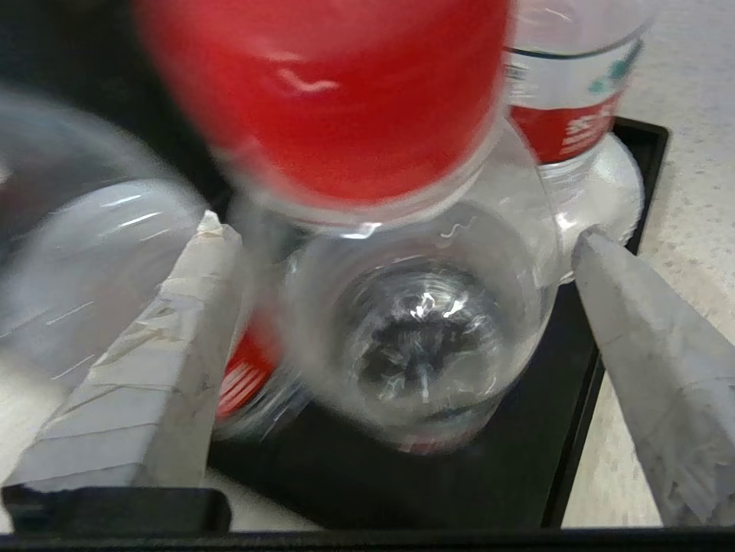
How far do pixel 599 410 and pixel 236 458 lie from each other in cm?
16.6

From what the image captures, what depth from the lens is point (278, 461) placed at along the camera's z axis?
227 mm

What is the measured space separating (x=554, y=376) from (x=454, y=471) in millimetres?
62

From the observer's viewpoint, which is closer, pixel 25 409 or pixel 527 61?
pixel 527 61

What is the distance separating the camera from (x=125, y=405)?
74mm

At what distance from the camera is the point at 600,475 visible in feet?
0.673

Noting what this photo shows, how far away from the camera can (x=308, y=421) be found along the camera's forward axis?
23.2 cm

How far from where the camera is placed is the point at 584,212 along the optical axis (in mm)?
238

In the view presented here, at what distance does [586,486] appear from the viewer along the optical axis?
0.671 feet

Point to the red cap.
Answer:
(328,99)

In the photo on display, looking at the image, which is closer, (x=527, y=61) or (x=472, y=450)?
(x=527, y=61)

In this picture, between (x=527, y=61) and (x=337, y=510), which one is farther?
(x=337, y=510)

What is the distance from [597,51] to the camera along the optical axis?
0.149 m

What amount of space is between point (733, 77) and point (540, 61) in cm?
19.1

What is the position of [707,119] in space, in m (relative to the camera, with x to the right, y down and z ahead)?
(0.182, -0.084, 0.259)

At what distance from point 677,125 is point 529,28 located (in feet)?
0.544

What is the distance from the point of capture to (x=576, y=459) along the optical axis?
20.8cm

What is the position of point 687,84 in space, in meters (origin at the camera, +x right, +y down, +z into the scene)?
(0.177, -0.106, 0.270)
